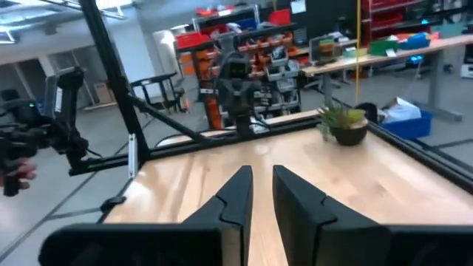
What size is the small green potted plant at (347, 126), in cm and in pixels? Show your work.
Actual size ≈ 11.5 cm
Edge pixels: (321, 120), (366, 131)
Apparent size = √((366 - 321)² + (131 - 120)²) = 46 px
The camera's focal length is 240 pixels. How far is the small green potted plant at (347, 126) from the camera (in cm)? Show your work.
Distance = focal length · actual size / apparent size = 240 · 11.5 / 46 = 60.0 cm
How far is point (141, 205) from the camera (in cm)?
58.1
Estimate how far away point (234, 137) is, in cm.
81.6
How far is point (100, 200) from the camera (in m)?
2.295
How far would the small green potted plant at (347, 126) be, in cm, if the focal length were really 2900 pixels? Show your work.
Distance = focal length · actual size / apparent size = 2900 · 11.5 / 46 = 725.0 cm
